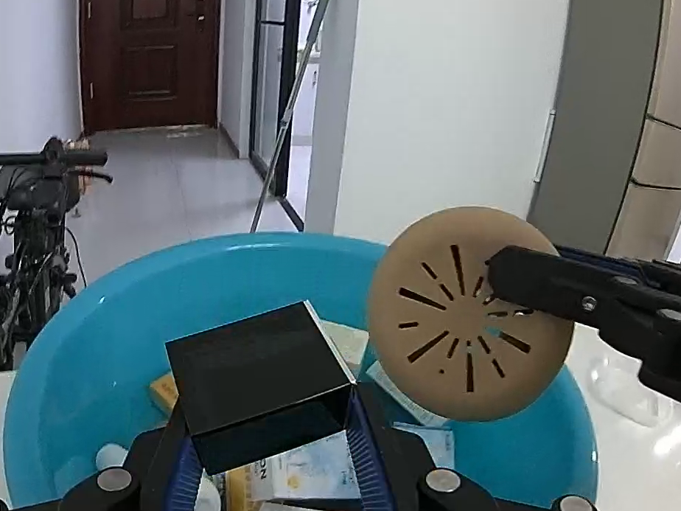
When the disc is moved to the black box seen at (264, 386), does it go right or left in the photo? -> left
Is the 0.03m finger gap too small to fit the black box seen at (264, 386)? Return a boolean. -> true
